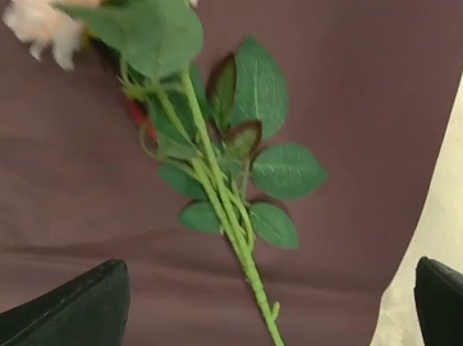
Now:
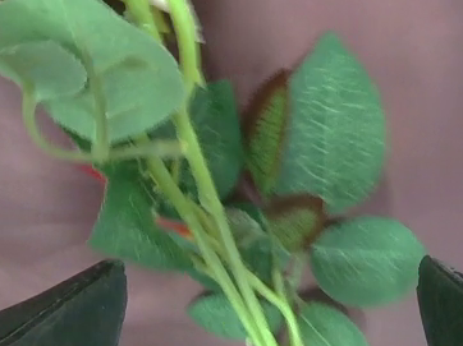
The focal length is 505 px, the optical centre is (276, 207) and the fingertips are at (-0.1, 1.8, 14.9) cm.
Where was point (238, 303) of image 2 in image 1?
[215, 199]
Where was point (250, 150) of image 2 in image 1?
[211, 103]
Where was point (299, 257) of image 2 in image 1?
[247, 169]
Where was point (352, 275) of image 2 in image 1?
[278, 181]
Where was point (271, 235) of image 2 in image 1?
[228, 155]
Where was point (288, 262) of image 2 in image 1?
[240, 171]
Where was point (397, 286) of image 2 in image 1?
[306, 187]
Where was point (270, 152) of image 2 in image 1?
[226, 100]
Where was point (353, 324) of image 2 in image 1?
[283, 214]
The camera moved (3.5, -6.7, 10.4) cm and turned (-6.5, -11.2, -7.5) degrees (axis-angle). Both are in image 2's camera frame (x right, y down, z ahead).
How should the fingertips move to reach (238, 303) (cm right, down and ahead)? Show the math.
Same point in image 1: (215, 199)
Lens distortion: small
With the camera's turn undone = (215, 199) rotated by (6.5, 11.2, 7.5) degrees = (319, 140)
Parallax in y = 140 − 303 = -163 px
Pixels from centre = 140 − 207 = -67 px
Depth = (focal length × move down − pixels from centre × move ahead) / parallax = (505 × (-6.7) − (-67) × 10.4) / (-163) = (-3383.5 − (-696.8)) / (-163) = -2686.7 / (-163) = 16.5 cm
Right of the camera = (x − centre x) × depth / focal length = (238 − 276) × 16.5 / 505 = -1.2 cm
Down from the camera = (y − centre y) × depth / focal length = (303 − 207) × 16.5 / 505 = 3.1 cm
Offset = (right, down, depth) − fingertips = (-1.2, 3.1, 16.5) − (-0.1, 1.8, 14.9) = (-1.1, 1.3, 1.6) cm
Between the fingers? no
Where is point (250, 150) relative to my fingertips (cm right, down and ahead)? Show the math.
Same point in image 1: (211, 103)
Lens distortion: small
With the camera's turn undone = (211, 103) rotated by (6.5, 11.2, 7.5) degrees = (328, 41)
Parallax in y = 41 − 150 = -109 px
Pixels from centre = 41 − 207 = -166 px
Depth = (focal length × move down − pixels from centre × move ahead) / parallax = (505 × (-6.7) − (-166) × 10.4) / (-109) = (-3383.5 − (-1726.4)) / (-109) = -1657.1 / (-109) = 15.2 cm
Right of the camera = (x − centre x) × depth / focal length = (250 − 276) × 15.2 / 505 = -0.8 cm
Down from the camera = (y − centre y) × depth / focal length = (150 − 207) × 15.2 / 505 = -1.7 cm
Offset = (right, down, depth) − fingertips = (-0.8, -1.7, 15.2) − (-0.1, 1.8, 14.9) = (-0.7, -3.5, 0.3) cm
Between the fingers? no
